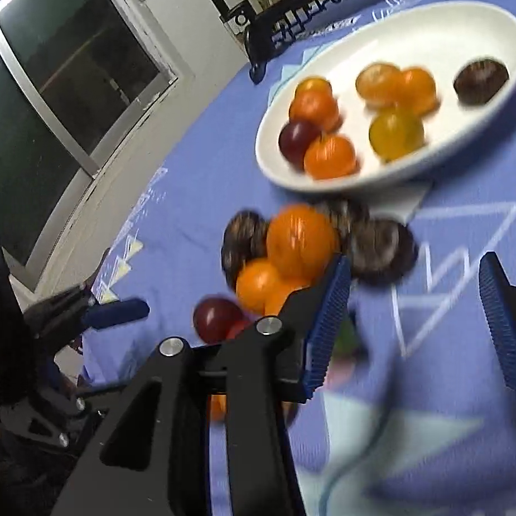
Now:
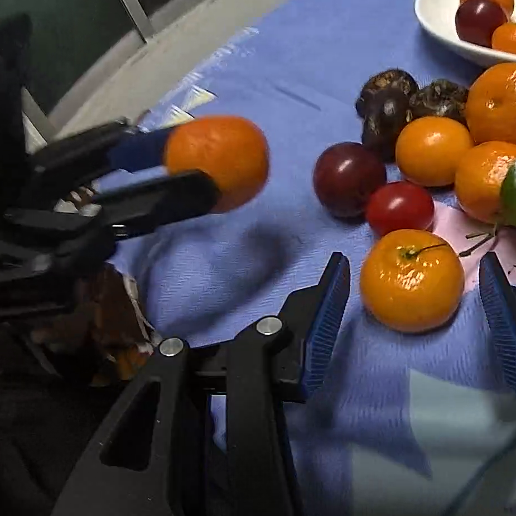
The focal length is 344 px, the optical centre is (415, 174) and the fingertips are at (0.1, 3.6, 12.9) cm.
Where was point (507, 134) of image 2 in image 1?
[292, 273]
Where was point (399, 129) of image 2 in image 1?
[241, 275]
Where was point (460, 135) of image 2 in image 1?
[273, 274]
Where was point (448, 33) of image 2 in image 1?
[275, 163]
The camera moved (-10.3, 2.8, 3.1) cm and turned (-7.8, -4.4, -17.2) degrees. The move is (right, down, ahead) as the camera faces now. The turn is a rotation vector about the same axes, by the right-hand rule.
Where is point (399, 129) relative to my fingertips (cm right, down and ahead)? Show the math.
Match in image 1: (241, 275)
Lens distortion: too large to triangulate
Depth by eye ≈ 18.4 cm
Right of the camera = (x - centre x) × depth / focal length = (399 - 415) × 18.4 / 344 = -0.9 cm
Down from the camera = (y - centre y) × depth / focal length = (129 - 174) × 18.4 / 344 = -2.4 cm
From the fingertips = (right, down, depth) - fingertips = (-0.9, -2.4, 18.4) - (0.1, 3.6, 12.9) = (-1.0, -6.0, 5.5) cm
If I closed now, would that point be between the fingertips? no
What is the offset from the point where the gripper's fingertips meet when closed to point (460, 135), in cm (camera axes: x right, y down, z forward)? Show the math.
Match in image 1: (273, 274)
Lens distortion: too large to triangulate
Depth by eye ≈ 16.6 cm
Right of the camera = (x - centre x) × depth / focal length = (460 - 415) × 16.6 / 344 = 2.2 cm
Down from the camera = (y - centre y) × depth / focal length = (135 - 174) × 16.6 / 344 = -1.9 cm
From the fingertips = (right, down, depth) - fingertips = (2.2, -1.9, 16.6) - (0.1, 3.6, 12.9) = (2.1, -5.5, 3.7) cm
If I closed now, would that point be between the fingertips? no
